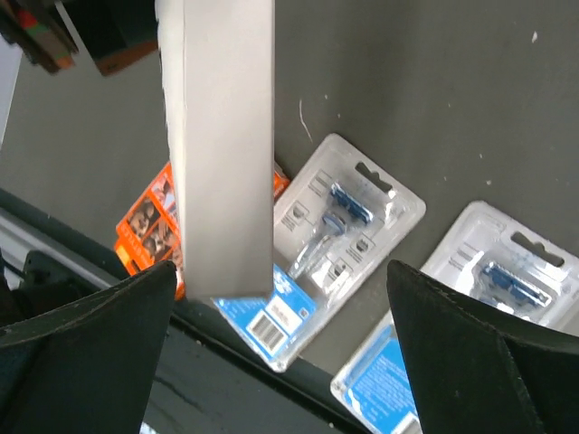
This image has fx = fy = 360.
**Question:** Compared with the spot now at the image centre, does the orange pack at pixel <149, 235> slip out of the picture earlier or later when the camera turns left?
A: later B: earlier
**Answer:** A: later

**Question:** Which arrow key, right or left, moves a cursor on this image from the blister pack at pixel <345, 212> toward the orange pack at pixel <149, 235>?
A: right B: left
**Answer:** B: left

